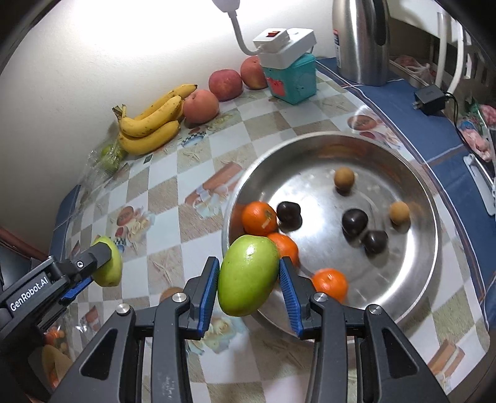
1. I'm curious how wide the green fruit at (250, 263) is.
1.4in.
